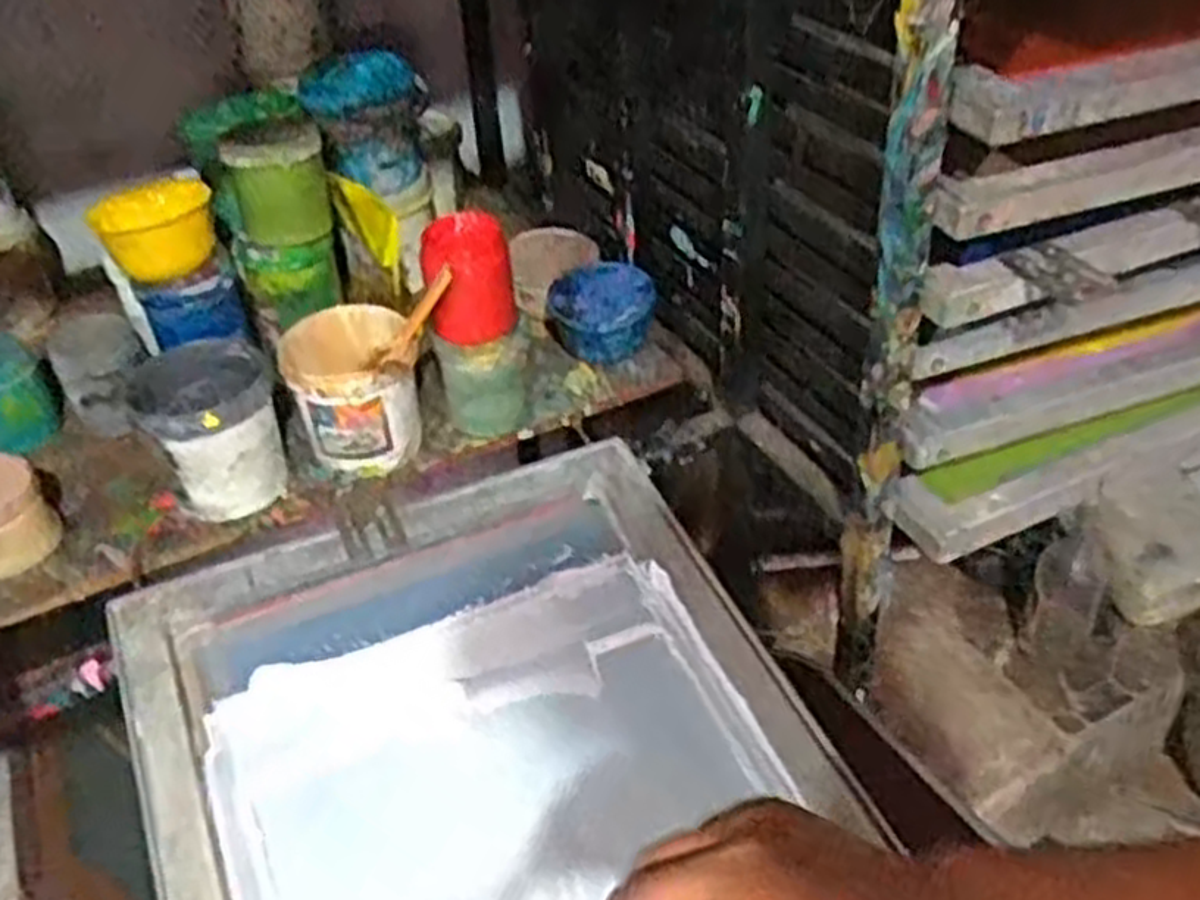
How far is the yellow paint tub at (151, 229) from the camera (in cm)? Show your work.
Opposite edges: (86, 221), (213, 221)
True span ≈ 12.2 cm
Span in pixels = 213 - 86 = 127 px
Focal length ≈ 1110 px
Distance = focal length × true span / span in pixels = 1110 × 12.2 / 127 = 106.6 cm
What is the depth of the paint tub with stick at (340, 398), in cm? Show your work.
Opposite edges: (350, 303), (349, 472)
True span ≈ 16.1 cm
Span in pixels = √((350 - 349)² + (472 - 303)²) = 169 px
Distance = focal length × true span / span in pixels = 1110 × 16.1 / 169 = 105.7 cm
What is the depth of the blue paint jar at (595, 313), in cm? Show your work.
Opposite edges: (545, 308), (655, 308)
True span ≈ 11.8 cm
Span in pixels = 655 - 545 = 110 px
Distance = focal length × true span / span in pixels = 1110 × 11.8 / 110 = 119.1 cm
